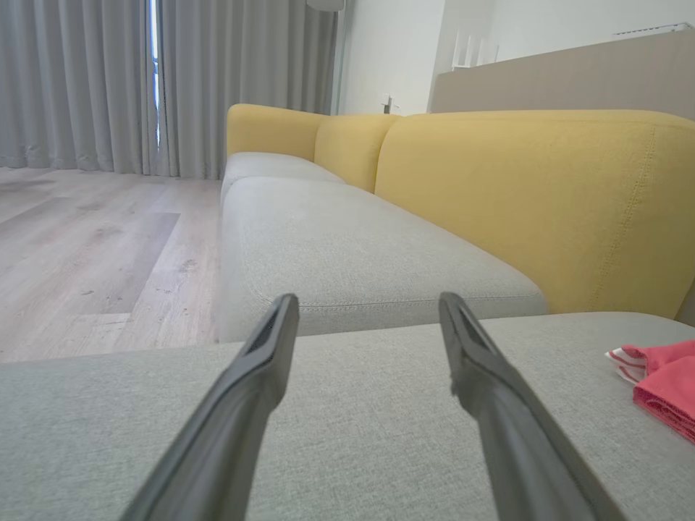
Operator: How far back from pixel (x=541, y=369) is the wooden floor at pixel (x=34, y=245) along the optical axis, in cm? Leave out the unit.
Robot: 109.8
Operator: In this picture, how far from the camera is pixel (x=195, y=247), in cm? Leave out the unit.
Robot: 157.8
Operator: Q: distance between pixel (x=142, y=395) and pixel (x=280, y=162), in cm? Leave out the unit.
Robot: 185.5
